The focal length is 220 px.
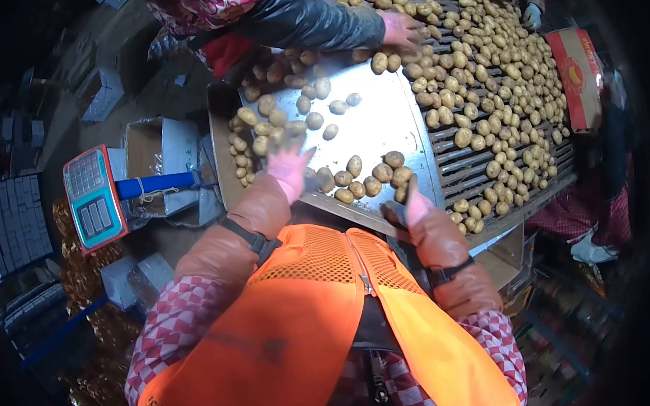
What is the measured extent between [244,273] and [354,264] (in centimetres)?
18.3

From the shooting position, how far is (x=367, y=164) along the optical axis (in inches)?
21.33

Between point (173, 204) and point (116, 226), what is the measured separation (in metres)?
0.435

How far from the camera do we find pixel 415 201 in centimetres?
45.8

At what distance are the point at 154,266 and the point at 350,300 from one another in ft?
5.127

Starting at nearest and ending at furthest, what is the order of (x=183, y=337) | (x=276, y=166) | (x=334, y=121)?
(x=183, y=337) < (x=276, y=166) < (x=334, y=121)

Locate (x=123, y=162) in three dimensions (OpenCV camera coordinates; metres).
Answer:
(-0.873, -0.170, 0.649)

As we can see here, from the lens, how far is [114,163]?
65.9 cm

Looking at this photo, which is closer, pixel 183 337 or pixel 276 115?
pixel 183 337

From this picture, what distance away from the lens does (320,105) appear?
1.686 ft

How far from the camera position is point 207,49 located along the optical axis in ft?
1.232

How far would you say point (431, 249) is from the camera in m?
0.380

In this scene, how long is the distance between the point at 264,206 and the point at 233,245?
9.1cm

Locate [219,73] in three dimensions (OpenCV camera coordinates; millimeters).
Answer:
(-277, -346, 465)

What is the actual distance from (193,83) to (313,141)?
1217 mm

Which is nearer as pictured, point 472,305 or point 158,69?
point 472,305

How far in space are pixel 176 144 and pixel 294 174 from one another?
66.5cm

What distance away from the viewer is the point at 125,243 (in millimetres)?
1296

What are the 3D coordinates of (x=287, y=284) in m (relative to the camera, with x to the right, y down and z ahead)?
(-0.042, 0.092, 0.235)

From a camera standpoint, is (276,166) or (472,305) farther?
(276,166)

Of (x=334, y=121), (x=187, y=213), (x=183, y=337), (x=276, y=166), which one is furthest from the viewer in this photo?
(x=187, y=213)

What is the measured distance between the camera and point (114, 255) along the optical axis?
116.7 centimetres

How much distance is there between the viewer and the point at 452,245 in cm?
36.3
